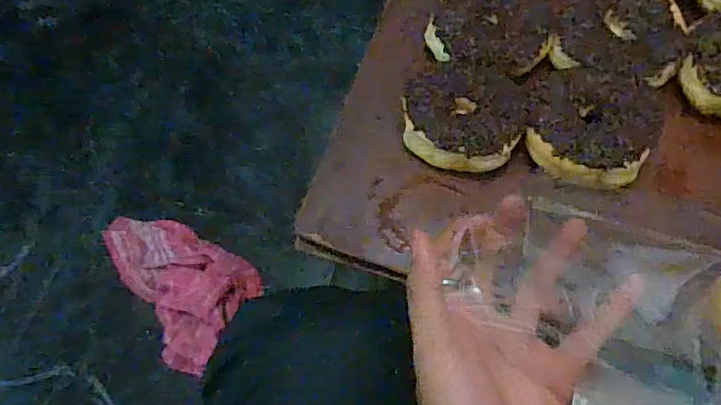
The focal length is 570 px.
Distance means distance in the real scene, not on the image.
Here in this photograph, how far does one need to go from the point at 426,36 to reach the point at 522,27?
7.5cm

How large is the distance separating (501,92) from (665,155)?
0.424 feet

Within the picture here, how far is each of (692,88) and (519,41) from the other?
129mm

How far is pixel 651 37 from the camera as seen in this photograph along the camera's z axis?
0.439 meters

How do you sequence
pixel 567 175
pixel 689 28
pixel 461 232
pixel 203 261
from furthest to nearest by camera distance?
pixel 203 261 → pixel 689 28 → pixel 567 175 → pixel 461 232

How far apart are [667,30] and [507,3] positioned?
0.398 ft

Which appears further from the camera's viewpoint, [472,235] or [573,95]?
[573,95]

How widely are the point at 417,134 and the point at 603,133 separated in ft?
0.419

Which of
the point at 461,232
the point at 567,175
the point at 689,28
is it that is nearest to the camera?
the point at 461,232

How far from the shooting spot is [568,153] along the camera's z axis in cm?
39.7

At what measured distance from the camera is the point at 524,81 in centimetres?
43.3

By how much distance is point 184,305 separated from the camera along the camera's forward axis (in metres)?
0.758

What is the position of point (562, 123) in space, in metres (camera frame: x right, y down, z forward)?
(0.143, -0.056, 0.408)

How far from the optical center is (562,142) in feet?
1.317

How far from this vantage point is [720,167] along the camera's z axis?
426 mm

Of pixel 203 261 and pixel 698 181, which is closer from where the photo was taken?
pixel 698 181

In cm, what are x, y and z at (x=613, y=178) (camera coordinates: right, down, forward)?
(17.2, -1.6, 39.2)

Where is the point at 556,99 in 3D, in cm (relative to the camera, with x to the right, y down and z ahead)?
(14.3, -7.5, 41.9)

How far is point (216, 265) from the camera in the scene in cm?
77.9

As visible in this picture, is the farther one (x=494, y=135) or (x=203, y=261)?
(x=203, y=261)

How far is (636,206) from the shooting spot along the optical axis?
1.329 ft

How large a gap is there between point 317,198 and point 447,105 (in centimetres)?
12.1

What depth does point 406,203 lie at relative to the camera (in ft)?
1.391
